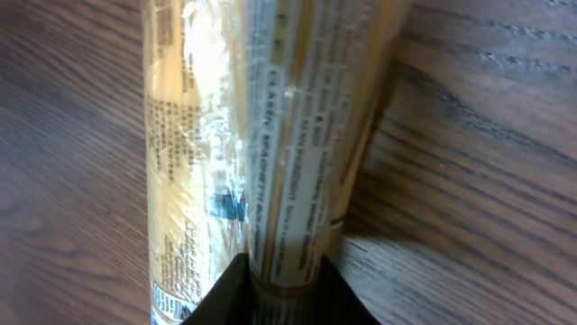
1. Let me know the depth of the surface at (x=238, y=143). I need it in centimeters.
8.0 cm
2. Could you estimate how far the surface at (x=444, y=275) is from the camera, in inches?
3.9 in
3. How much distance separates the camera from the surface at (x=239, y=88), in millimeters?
75 mm
